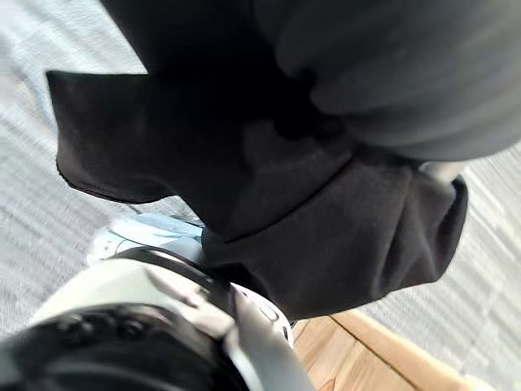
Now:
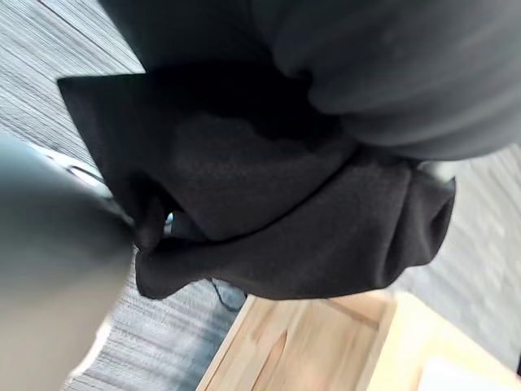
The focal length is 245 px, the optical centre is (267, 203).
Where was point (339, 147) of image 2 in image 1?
on the gripper
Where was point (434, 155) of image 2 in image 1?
on the gripper
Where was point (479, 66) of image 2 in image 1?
on the gripper
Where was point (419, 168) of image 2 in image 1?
on the gripper
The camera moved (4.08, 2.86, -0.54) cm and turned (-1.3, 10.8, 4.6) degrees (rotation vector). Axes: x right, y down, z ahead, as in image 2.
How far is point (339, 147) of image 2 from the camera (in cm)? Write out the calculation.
Same point in image 1: it moves with the camera, so can't triangulate
Depth ≈ 7.0 cm
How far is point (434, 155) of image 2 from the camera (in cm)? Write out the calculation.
Same point in image 1: it moves with the camera, so can't triangulate
Depth ≈ 7.0 cm
